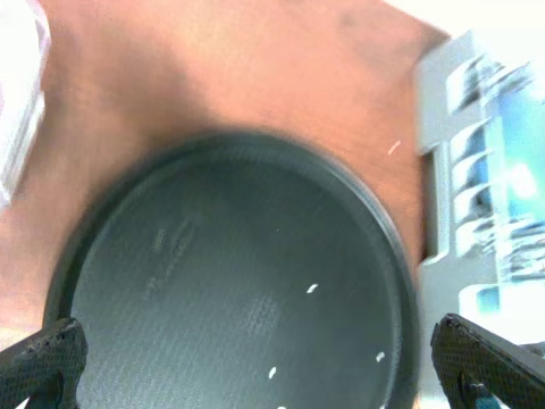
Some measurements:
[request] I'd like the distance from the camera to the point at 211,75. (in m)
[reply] approx. 0.397 metres
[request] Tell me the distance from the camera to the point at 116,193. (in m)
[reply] approx. 0.314 metres
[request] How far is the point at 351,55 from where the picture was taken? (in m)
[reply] approx. 0.509 metres
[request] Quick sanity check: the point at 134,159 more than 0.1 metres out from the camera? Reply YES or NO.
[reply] YES
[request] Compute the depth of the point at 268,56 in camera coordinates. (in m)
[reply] approx. 0.442 metres
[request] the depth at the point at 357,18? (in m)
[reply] approx. 0.535 metres
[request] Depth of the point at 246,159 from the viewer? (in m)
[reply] approx. 0.386 metres
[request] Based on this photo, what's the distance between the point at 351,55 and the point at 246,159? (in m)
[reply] approx. 0.242 metres
